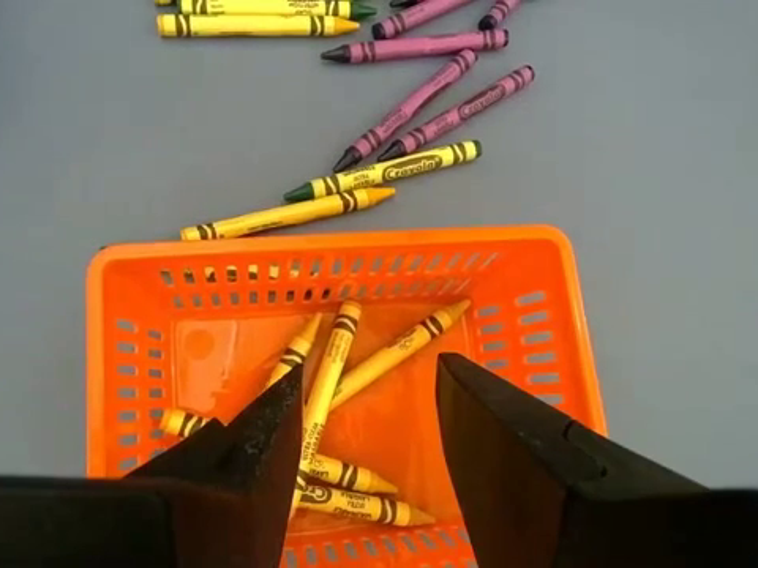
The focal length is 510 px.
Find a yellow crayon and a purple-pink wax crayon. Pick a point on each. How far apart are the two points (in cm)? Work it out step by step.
Yellow crayon: pixel (386, 360), depth ≈ 20.0 cm
Purple-pink wax crayon: pixel (452, 71), depth ≈ 23.5 cm
Offset across the image ≈ 13.4 cm
Depth offset = 23.5 - 20.0 = 3.5 cm
Straight-line distance = sqrt(offset across the image^2 + depth offset^2) = sqrt(13.4^2 + 3.5^2) = 13.8 cm
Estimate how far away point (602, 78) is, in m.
0.25
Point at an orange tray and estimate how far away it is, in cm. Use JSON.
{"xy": [199, 308], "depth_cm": 19.6}
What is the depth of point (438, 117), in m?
0.23
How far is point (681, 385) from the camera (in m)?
0.23
